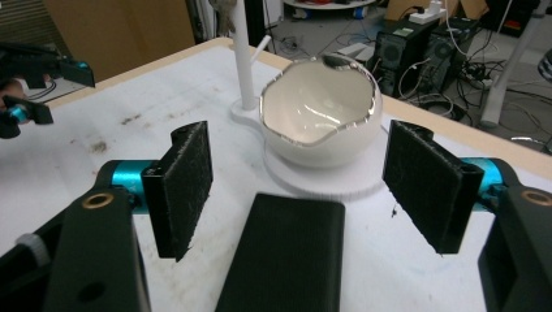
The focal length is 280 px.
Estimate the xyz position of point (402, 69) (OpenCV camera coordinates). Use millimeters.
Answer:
(671, -455, 1488)

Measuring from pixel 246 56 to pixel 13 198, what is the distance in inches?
13.35

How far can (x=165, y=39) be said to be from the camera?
1.830m

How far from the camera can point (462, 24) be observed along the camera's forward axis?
1.484m

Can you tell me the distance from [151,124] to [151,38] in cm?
160.6

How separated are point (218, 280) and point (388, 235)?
0.168m

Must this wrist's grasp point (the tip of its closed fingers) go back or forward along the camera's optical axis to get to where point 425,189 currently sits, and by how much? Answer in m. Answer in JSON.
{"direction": "back", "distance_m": 0.029}

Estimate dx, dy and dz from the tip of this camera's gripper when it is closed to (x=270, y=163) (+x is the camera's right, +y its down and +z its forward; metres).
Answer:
(-0.016, 0.003, 0.231)

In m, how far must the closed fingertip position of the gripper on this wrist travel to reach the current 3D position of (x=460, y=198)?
0.056

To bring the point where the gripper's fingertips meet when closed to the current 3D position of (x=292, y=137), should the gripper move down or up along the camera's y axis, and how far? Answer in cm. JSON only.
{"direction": "up", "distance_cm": 2.9}

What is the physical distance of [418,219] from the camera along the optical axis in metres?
0.088

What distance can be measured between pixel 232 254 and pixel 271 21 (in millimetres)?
2517

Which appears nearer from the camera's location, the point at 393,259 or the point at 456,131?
the point at 393,259

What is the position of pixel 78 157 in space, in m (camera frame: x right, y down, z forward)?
(-0.275, 0.003, 0.393)

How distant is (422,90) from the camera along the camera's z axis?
5.236 ft

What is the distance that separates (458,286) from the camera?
0.238 meters

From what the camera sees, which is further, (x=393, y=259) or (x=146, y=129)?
(x=146, y=129)

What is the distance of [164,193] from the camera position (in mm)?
70

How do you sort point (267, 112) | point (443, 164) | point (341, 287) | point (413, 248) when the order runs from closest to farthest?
point (443, 164) → point (341, 287) → point (413, 248) → point (267, 112)

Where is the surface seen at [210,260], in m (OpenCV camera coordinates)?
(-0.062, 0.100, 0.269)

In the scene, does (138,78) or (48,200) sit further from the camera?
(138,78)

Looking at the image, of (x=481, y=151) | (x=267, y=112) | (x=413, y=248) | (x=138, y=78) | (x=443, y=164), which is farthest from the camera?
(x=138, y=78)

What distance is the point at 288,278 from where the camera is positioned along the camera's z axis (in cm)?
23.2

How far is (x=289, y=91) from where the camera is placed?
349 mm

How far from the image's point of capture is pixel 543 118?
137.8cm

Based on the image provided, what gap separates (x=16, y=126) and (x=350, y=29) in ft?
8.511

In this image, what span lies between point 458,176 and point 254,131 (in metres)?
0.351
